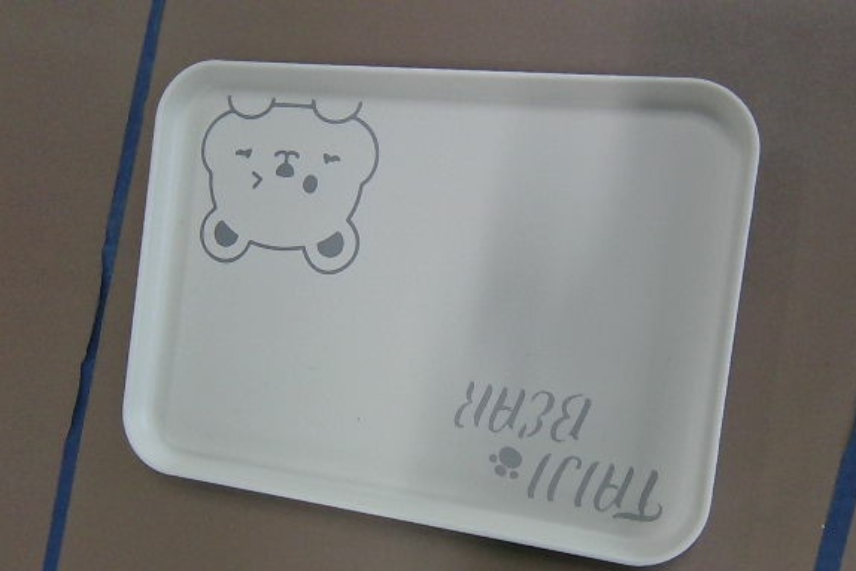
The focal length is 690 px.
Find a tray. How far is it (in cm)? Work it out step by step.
Pixel: (439, 294)
Edge pixels: (143, 250), (732, 331)
Apparent span = √((732 - 143)² + (331 - 250)²) = 595 px
True span ≈ 30.7 cm
Depth = focal length × true span / apparent span = 690 × 30.7 / 595 = 35.6 cm
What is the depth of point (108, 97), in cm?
39.4
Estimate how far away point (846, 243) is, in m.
0.304
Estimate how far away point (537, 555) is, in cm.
33.6
